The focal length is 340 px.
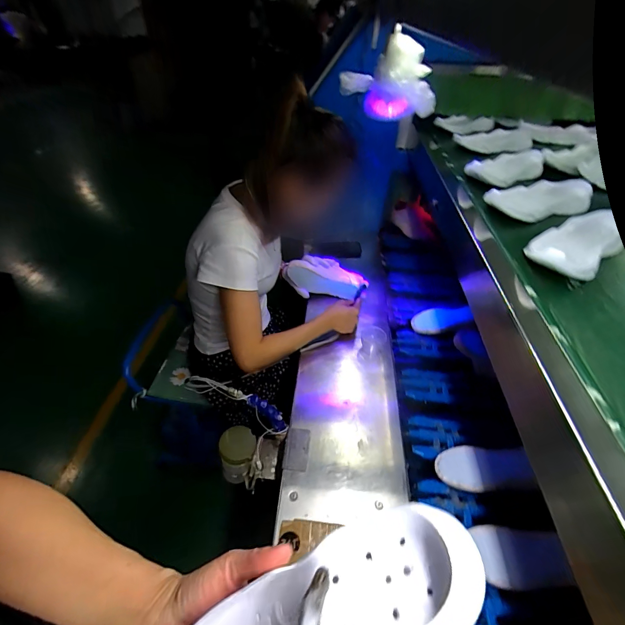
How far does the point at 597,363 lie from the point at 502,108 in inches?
40.62

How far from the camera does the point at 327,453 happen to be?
0.66 metres

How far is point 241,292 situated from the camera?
711 millimetres

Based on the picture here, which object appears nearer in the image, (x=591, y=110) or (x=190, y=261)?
(x=190, y=261)

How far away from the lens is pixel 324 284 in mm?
972

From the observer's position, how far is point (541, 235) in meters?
0.53

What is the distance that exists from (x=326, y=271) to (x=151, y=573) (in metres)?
0.78

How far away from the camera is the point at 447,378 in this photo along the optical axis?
2.796 feet

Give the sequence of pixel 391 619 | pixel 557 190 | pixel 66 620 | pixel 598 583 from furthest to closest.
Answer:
pixel 557 190 > pixel 598 583 > pixel 66 620 > pixel 391 619

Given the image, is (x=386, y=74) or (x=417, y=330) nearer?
(x=386, y=74)

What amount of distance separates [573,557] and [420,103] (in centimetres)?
84.0

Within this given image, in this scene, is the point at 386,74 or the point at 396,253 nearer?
the point at 386,74

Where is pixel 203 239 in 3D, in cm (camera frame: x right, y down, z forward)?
(-23.7, -15.7, 73.9)

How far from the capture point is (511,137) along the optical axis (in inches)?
35.96

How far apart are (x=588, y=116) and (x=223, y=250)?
3.846 ft

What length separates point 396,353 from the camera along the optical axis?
0.91 meters

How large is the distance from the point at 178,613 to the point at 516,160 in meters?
0.96

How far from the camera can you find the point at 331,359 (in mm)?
866

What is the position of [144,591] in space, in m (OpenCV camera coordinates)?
(-0.131, 0.217, 0.266)

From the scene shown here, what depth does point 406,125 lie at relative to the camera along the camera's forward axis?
1.04 meters

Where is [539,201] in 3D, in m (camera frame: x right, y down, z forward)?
(0.420, -0.205, 0.631)

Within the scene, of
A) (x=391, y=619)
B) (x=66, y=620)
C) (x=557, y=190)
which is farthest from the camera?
(x=557, y=190)

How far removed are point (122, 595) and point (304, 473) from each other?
395mm
